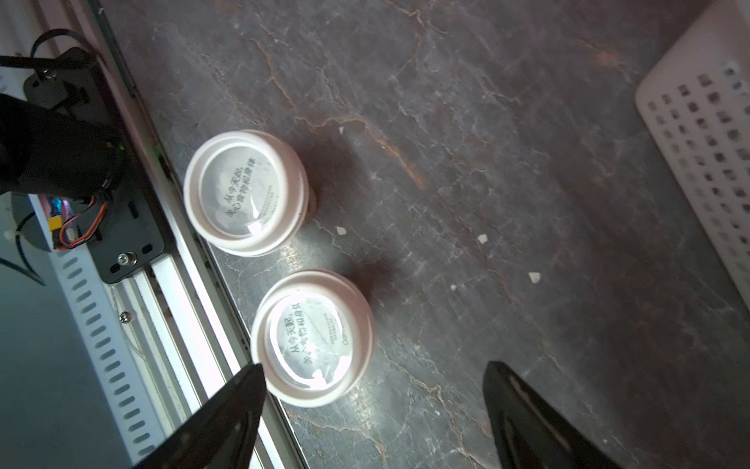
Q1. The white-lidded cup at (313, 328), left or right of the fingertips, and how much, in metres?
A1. I'd say 0.035 m to the left.

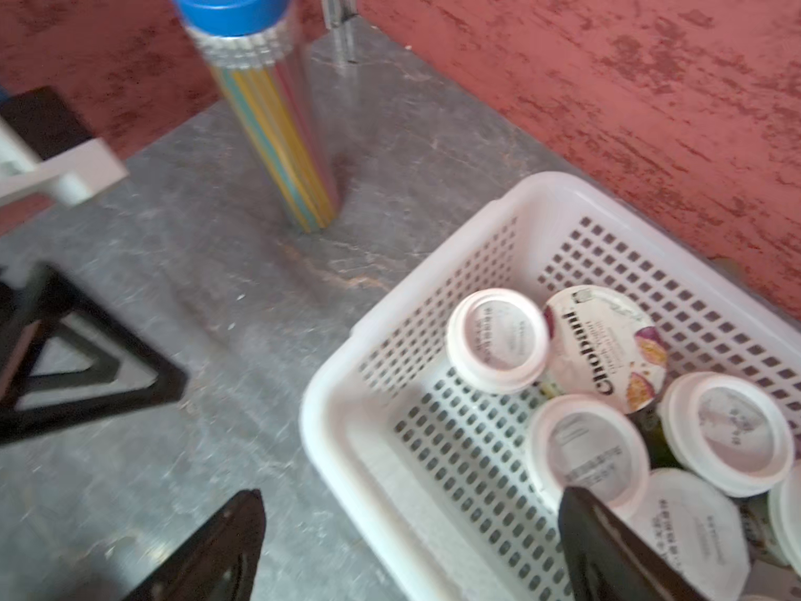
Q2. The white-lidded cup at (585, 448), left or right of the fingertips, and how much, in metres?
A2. I'd say 0.113 m to the right.

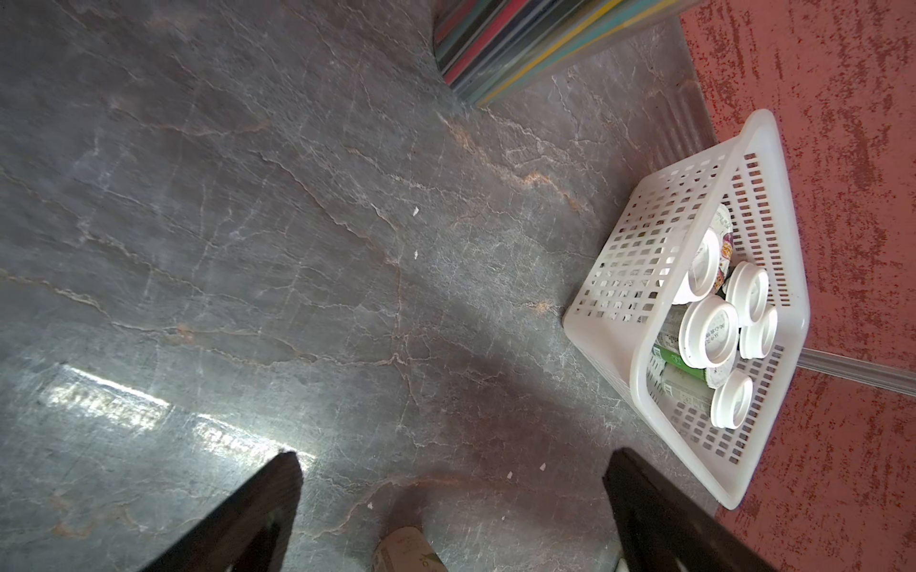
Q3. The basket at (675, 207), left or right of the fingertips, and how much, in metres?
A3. I'd say 0.193 m to the right.

